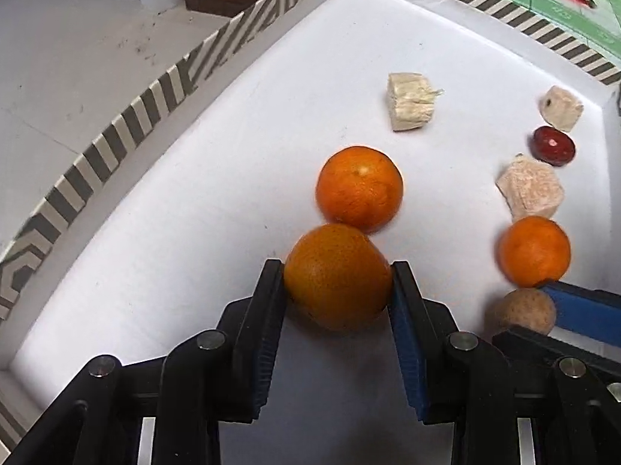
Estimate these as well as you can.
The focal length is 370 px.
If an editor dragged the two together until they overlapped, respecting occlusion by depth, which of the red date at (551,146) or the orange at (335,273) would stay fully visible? the orange
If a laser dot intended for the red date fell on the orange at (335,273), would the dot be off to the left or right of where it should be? left
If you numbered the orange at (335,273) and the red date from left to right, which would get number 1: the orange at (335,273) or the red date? the orange
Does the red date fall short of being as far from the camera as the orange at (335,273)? no
